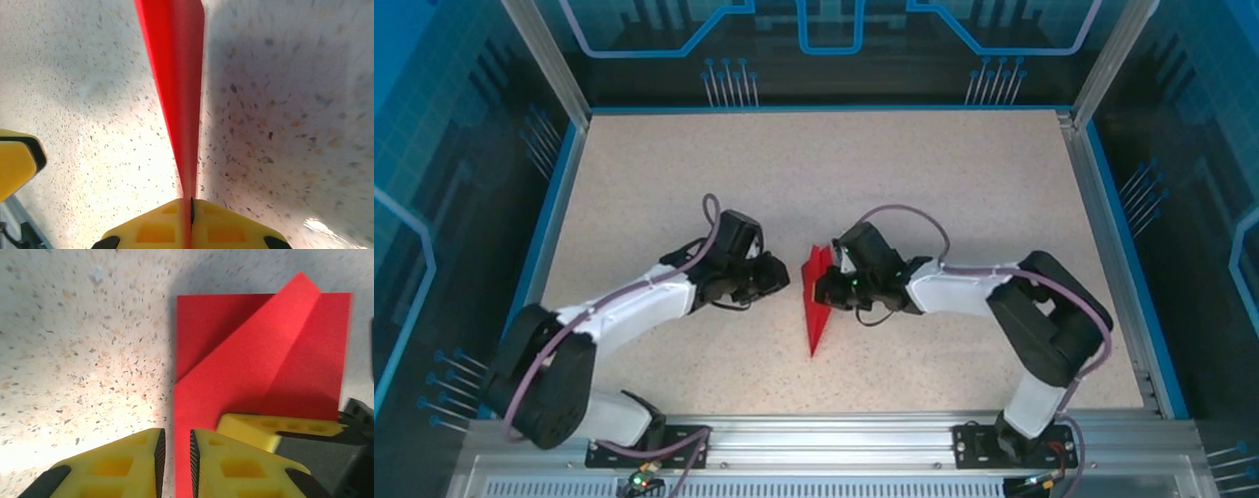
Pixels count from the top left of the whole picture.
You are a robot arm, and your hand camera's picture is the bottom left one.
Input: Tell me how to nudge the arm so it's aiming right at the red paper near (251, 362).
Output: 4.2 centimetres right, 0.0 centimetres up
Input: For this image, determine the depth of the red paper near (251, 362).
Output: 14.4 centimetres
